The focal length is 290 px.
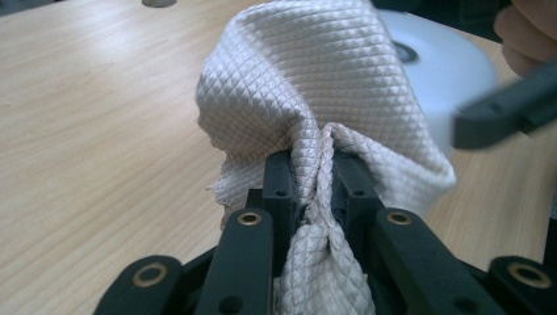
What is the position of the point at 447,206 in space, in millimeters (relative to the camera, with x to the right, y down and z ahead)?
(129, 38, 217)

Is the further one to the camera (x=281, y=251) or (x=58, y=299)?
(x=58, y=299)

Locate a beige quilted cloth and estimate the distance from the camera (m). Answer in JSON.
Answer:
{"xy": [315, 84], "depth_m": 0.090}

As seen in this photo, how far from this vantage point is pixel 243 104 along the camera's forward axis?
0.292 feet

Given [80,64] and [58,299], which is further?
[80,64]

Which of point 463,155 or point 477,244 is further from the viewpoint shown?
point 463,155

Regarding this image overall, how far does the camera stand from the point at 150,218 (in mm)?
196

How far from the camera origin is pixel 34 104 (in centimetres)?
26.1

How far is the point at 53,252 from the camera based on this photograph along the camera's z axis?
17.7 cm

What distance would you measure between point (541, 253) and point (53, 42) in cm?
50.4

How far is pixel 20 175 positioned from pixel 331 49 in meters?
0.248

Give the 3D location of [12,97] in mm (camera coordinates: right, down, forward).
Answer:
(-248, -56, 264)

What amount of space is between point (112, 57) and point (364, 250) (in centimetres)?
34.7

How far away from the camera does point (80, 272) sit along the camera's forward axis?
0.560 ft

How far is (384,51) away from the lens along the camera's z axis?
0.268ft

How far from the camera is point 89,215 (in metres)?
0.194

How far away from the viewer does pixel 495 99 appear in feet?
0.301

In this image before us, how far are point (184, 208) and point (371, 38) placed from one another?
0.169 metres
